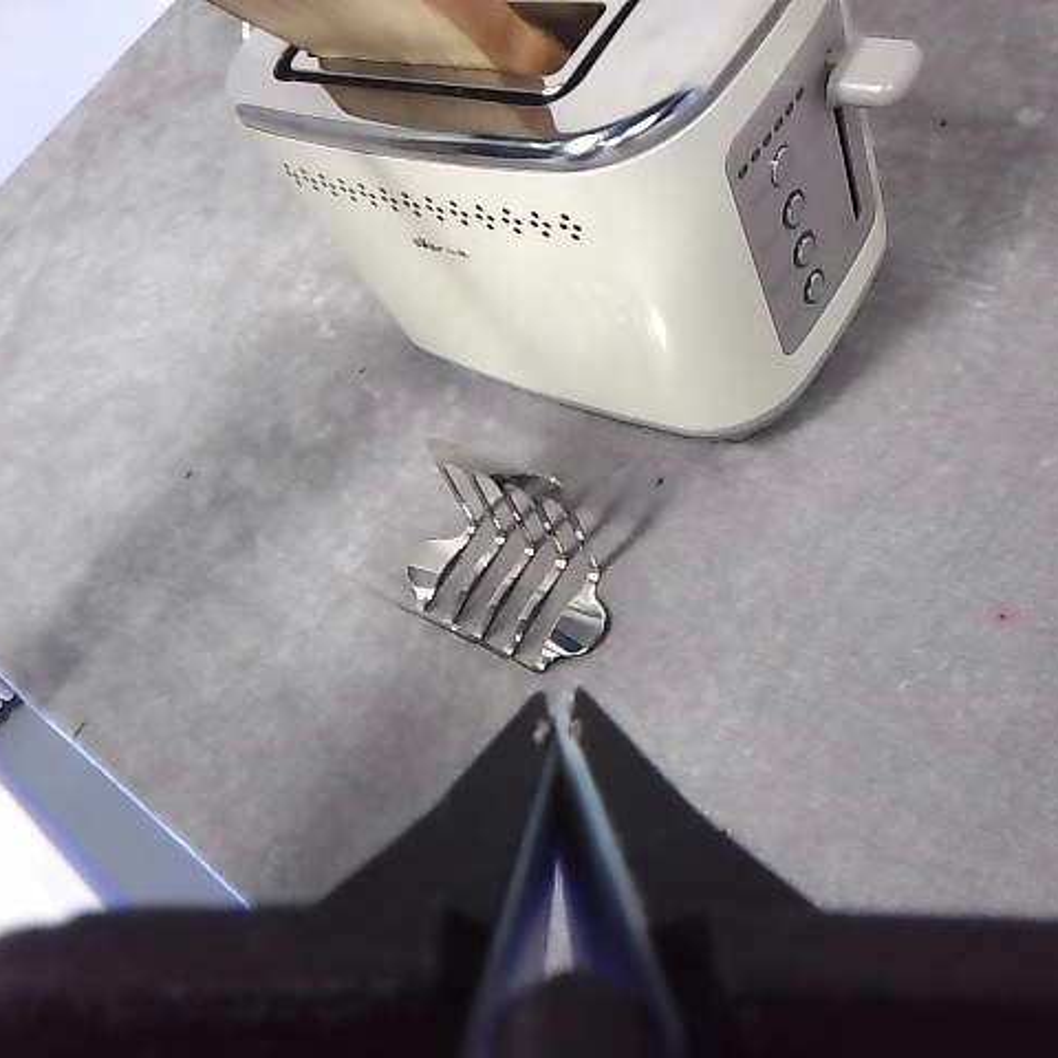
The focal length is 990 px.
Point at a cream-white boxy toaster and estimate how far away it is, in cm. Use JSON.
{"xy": [638, 232], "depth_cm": 33.8}
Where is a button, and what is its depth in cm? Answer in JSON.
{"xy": [794, 210], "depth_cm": 36.7}
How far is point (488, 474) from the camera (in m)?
0.498
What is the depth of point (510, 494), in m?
0.487
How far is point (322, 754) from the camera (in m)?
0.452
